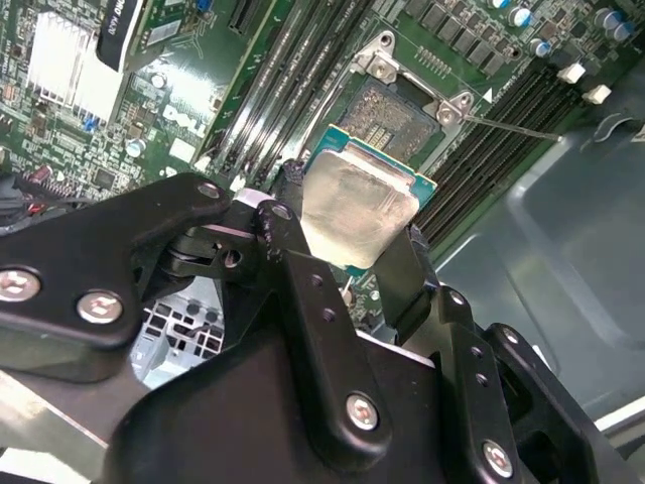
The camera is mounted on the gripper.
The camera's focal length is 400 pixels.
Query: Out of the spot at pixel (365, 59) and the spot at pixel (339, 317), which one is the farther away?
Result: the spot at pixel (365, 59)
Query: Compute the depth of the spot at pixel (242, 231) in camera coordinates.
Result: ~108 mm
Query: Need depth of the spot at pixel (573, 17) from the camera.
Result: ~198 mm
